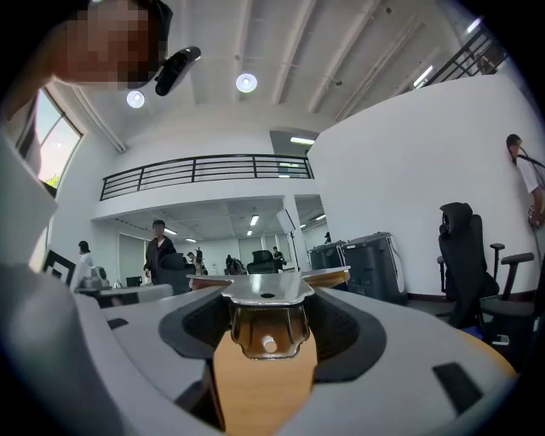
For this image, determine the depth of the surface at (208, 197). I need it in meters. around 2.626 m
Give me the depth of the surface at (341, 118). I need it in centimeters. around 476.2 cm
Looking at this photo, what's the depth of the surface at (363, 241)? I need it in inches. around 54.0 in
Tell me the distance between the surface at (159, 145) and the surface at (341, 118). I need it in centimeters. around 753.8 cm
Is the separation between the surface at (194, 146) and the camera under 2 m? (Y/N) N
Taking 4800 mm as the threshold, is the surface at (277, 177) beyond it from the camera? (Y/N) N
